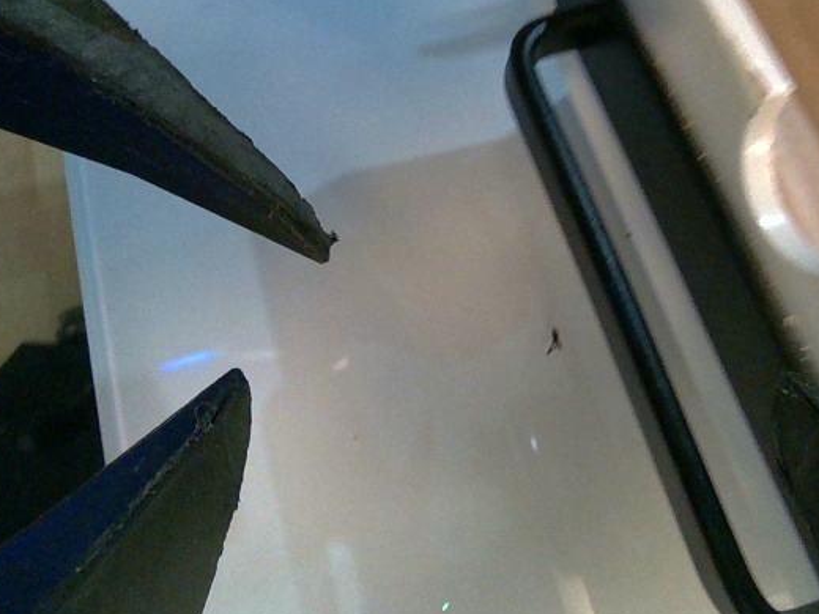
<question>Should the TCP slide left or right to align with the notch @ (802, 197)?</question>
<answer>right</answer>
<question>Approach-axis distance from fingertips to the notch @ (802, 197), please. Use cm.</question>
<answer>11.1cm</answer>
